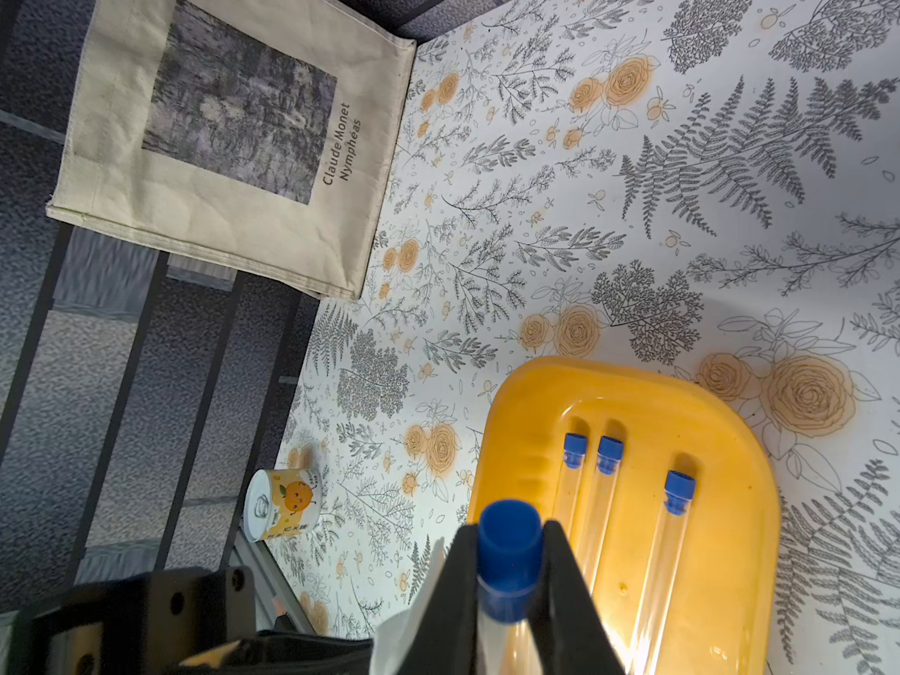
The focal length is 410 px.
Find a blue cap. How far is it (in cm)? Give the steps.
Position in the image: (507, 524)
Opposite edges: (478, 560), (541, 562)
Size in the image = √((541 − 478)² + (562 − 560)²) = 63 px
Physical size ≈ 1.3 cm
Distance = focal length × physical size ÷ size in the image = 410 × 1.3 ÷ 63 = 8.5 cm
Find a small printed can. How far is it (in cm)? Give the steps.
Position in the image: (281, 504)
Opposite edges: (244, 505), (320, 505)
Size in the image = 320 − 244 = 76 px
Physical size ≈ 8.9 cm
Distance = focal length × physical size ÷ size in the image = 410 × 8.9 ÷ 76 = 48.0 cm
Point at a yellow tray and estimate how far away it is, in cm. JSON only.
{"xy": [677, 428], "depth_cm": 24.8}
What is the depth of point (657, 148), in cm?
30.2
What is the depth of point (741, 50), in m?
0.28
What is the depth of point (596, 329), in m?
0.30
